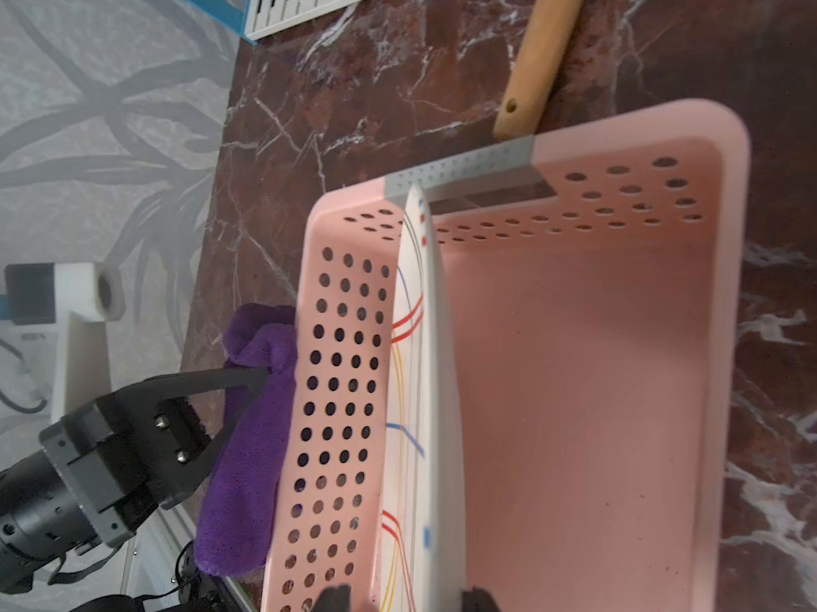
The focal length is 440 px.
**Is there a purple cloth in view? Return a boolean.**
True

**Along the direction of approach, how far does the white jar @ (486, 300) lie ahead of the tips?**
No white jar in this image.

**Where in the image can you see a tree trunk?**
Can't see any tree trunk.

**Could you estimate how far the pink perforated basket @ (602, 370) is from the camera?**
21.5 centimeters.

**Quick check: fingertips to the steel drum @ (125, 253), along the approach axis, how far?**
No steel drum in view.

